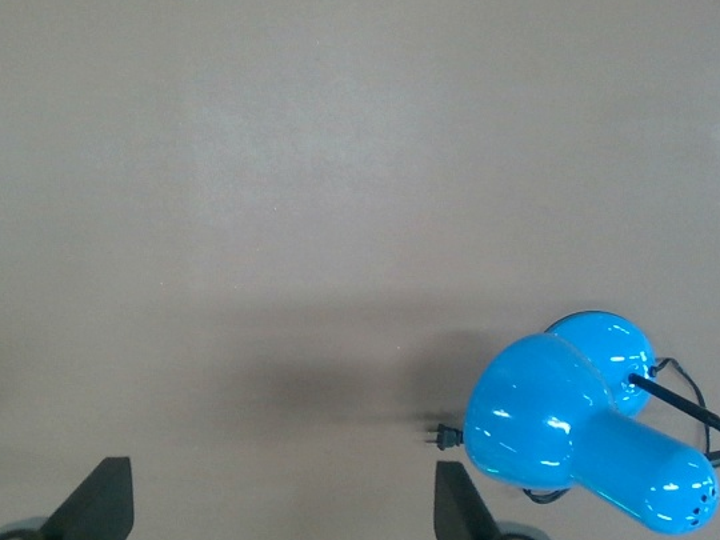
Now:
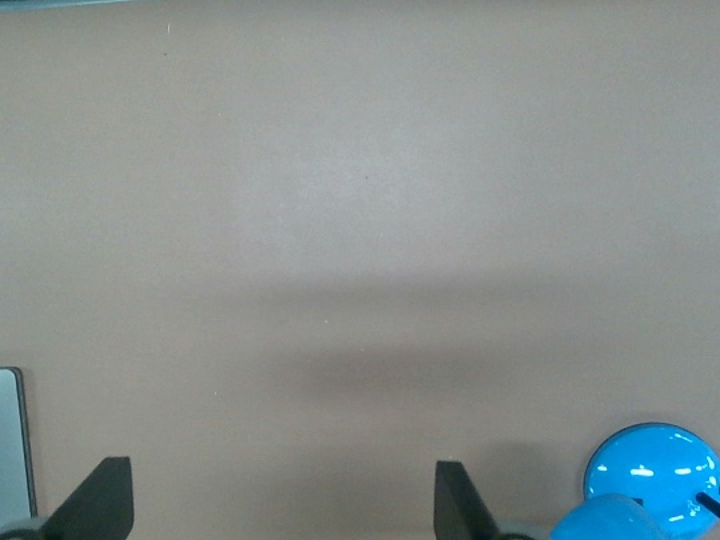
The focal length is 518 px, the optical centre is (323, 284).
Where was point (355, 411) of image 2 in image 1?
[305, 302]
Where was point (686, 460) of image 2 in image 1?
[621, 349]
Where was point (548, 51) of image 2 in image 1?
out of view
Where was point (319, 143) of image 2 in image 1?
[270, 23]
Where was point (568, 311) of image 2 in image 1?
[515, 200]
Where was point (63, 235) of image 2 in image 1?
out of view
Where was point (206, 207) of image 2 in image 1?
[152, 88]
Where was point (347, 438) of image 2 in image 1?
[297, 329]
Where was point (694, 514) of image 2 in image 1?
[626, 397]
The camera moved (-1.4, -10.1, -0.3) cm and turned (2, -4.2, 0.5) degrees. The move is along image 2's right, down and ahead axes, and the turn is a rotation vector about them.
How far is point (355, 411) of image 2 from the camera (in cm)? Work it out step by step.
Match in image 1: (305, 302)
Lens distortion: small
Without the rotation = (305, 302) rotated by (-2, 4.2, -0.5) degrees = (343, 320)
Parallax in y = 320 - 411 = -91 px
Pixels from centre = 320 - 284 = 36 px
Depth = (focal length * move down - pixels from centre * move ahead) / parallax = (518 * (-10.1) - 36 * (-0.3)) / (-91) = (-5231.8 - (-10.8)) / (-91) = -5221 / (-91) = 57.4 cm
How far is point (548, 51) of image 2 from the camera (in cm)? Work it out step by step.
Match in image 1: out of view, so can't triangulate
Estimated depth: about 51.0 cm
